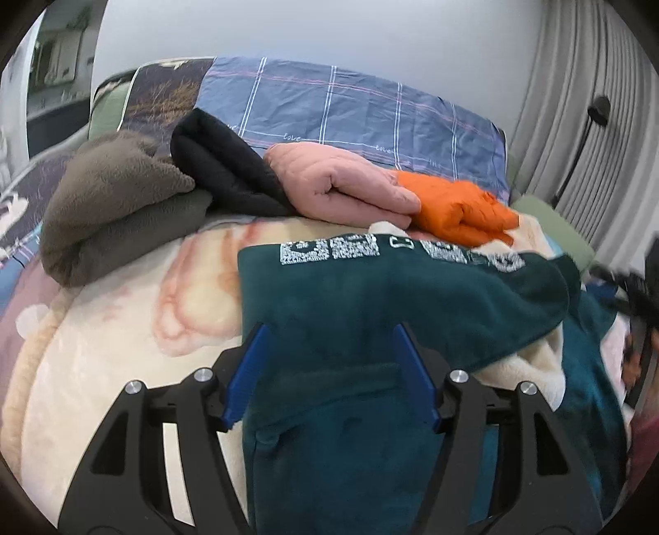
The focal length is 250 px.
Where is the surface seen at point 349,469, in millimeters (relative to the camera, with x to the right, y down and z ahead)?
(13, 136, 124)

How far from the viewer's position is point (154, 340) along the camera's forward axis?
0.177 m

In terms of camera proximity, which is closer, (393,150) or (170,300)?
(170,300)

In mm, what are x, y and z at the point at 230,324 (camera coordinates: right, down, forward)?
(-88, 55, 207)

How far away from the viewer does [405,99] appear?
950mm

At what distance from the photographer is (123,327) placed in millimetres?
180

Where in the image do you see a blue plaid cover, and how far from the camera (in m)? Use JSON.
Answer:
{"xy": [350, 107], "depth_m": 0.915}

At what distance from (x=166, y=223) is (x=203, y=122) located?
0.150 m

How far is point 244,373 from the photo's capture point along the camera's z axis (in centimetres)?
8.4

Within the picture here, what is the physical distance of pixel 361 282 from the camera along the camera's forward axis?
21.4cm

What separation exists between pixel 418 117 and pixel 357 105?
11.64 inches

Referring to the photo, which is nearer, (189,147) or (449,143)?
(189,147)

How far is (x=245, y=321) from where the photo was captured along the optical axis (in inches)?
7.71

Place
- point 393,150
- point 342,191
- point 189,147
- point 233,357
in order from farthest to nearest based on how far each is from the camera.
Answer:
1. point 393,150
2. point 342,191
3. point 189,147
4. point 233,357

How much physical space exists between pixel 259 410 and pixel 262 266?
0.132 metres

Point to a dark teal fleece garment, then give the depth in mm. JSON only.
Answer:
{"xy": [371, 301], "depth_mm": 203}

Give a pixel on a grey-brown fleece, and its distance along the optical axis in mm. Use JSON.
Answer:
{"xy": [120, 206], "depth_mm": 215}

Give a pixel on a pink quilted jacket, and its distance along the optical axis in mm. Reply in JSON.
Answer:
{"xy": [342, 189], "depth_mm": 355}

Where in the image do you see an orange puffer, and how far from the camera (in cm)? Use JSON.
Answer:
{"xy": [457, 210], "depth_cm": 38.6}

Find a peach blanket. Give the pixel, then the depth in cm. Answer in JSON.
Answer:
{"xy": [124, 329], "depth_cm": 17.7}

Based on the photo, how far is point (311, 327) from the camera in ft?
0.615

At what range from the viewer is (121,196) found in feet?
0.689

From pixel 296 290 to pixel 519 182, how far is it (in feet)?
5.700
